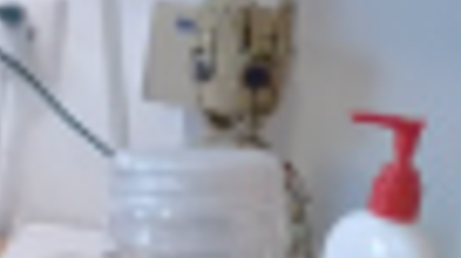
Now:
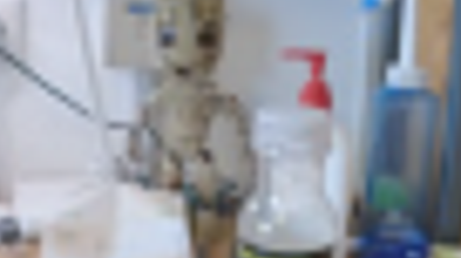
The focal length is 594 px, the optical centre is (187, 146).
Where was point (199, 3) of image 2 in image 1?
[252, 25]
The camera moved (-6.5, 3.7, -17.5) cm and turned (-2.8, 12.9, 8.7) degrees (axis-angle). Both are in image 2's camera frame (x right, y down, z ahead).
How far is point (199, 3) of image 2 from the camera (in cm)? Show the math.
Match in image 1: (252, 25)
Lens distortion: small
Corrected for the turn = (252, 25) rotated by (2.8, -12.9, -8.7) degrees = (96, -5)
Disparity in x = 96 - 199 = -103 px
Pixels from centre = 96 - 187 = -91 px
Depth = (focal length * move right - pixels from centre * move ahead) / disparity = (594 * (-6.5) - (-91) * (-17.5)) / (-103) = (-3861 - 1592.5) / (-103) = -5453.5 / (-103) = 52.9 cm
